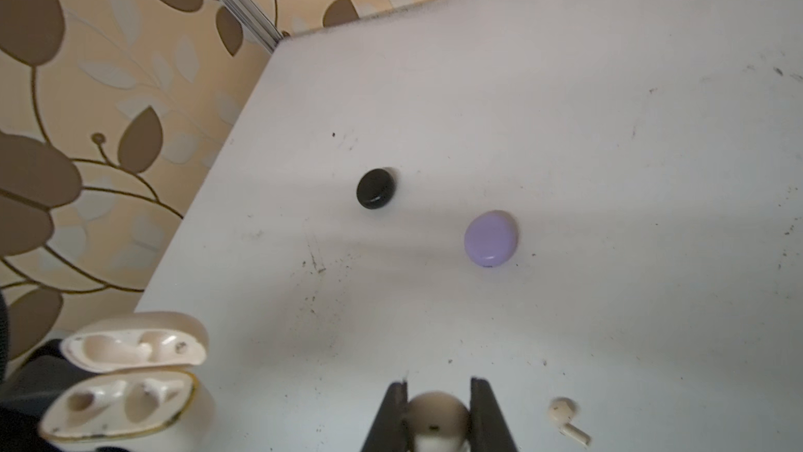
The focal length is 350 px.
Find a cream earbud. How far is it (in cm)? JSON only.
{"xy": [436, 426], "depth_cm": 7.8}
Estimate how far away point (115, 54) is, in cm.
56.1
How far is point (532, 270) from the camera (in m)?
0.32
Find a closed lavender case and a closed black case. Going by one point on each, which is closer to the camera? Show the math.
Closed lavender case: pixel (490, 237), depth ≈ 33.1 cm
Closed black case: pixel (375, 188), depth ≈ 41.9 cm
Comparison: 33.1 < 41.9
Answer: closed lavender case
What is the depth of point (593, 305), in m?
0.28
